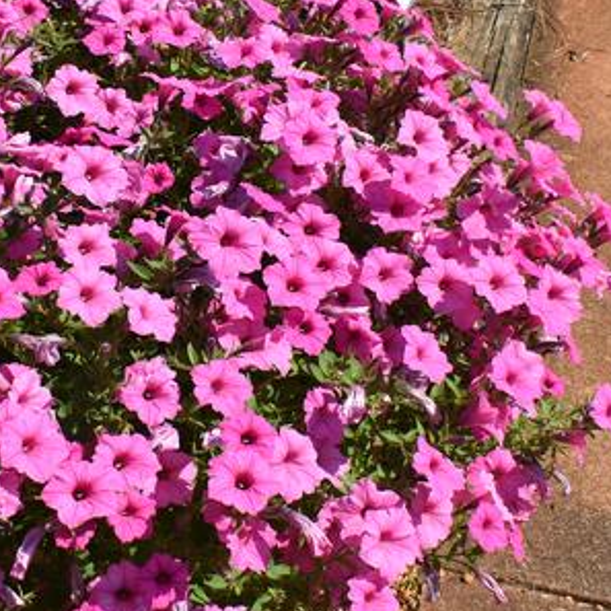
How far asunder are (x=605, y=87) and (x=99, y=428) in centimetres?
272

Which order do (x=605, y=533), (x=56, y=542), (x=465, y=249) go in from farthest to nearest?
(x=605, y=533) > (x=465, y=249) > (x=56, y=542)

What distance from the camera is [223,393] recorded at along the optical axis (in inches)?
72.5

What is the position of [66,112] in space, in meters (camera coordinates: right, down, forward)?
(-0.37, -0.30, 2.16)

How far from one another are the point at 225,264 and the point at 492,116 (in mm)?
855

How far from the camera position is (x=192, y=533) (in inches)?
76.7

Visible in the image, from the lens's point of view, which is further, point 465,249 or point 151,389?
point 465,249

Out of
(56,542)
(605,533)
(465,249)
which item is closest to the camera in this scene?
(56,542)

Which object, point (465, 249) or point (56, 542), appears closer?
point (56, 542)

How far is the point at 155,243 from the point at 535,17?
2.71 meters

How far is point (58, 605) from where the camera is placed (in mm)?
1940

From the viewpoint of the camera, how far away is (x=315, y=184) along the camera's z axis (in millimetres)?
2138

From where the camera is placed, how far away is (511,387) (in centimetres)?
204

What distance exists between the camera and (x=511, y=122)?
389 cm

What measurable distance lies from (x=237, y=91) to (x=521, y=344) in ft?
2.01

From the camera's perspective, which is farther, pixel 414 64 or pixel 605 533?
pixel 605 533

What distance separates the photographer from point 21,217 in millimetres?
2059

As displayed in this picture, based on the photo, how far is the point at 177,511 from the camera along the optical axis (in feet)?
6.40

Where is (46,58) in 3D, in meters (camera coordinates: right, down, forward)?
(-0.45, -0.43, 2.44)

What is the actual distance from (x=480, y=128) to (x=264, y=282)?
0.57 metres

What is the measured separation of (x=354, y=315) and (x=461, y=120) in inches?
18.8

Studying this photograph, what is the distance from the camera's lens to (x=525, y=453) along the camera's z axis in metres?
2.25

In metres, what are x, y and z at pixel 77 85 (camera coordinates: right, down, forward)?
(-0.36, -0.35, 2.21)
